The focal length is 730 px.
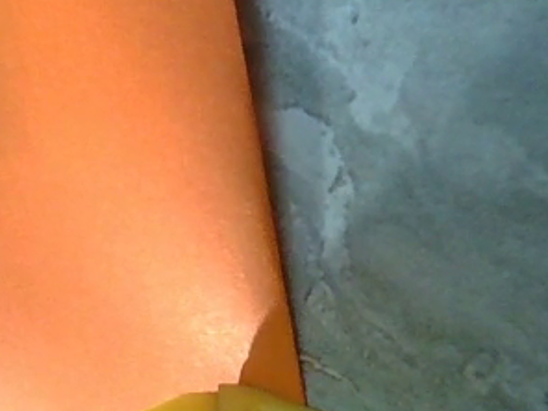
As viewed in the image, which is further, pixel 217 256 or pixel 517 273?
pixel 217 256

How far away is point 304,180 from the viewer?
0.074 meters

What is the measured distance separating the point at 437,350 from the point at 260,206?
0.075 ft

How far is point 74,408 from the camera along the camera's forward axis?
127 mm

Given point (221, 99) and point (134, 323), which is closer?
point (221, 99)

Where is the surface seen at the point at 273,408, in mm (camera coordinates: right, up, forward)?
(0, -23, 86)

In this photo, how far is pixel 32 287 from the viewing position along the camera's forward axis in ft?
0.400

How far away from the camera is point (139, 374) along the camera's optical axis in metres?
0.107

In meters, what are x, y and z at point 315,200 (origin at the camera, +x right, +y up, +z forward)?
(0.004, 0.001, 0.074)

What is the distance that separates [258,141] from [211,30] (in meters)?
0.013

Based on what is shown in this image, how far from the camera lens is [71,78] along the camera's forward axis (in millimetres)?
93

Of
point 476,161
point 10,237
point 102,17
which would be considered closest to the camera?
point 476,161

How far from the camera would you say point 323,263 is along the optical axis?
7.7cm

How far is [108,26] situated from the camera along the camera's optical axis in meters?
0.084

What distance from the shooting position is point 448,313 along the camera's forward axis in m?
0.068

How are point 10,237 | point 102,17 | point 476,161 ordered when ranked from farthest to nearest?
1. point 10,237
2. point 102,17
3. point 476,161

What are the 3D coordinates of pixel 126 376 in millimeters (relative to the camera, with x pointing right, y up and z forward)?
(-22, -26, 110)

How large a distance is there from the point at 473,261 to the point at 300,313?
0.076 ft

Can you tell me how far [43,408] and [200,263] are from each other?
0.222ft

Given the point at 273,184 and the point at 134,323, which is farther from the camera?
the point at 134,323

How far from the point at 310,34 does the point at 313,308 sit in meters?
0.030

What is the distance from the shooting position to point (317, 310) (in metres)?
0.079
